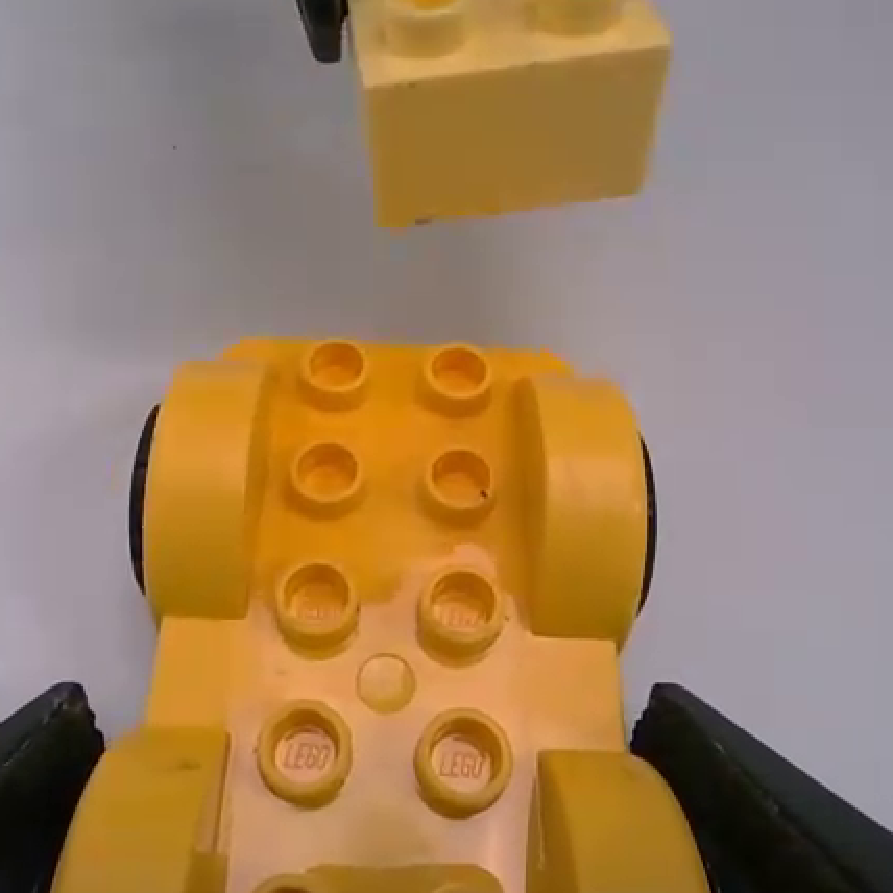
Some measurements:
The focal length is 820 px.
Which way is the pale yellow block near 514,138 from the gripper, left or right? Relative to the end effector, the pale yellow block near 514,138 falls on the right.
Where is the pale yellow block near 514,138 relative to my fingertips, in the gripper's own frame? The TCP reaches the pale yellow block near 514,138 after a tool-frame translation of 1.6 cm to the right, 6.3 cm up and 2.3 cm forward.
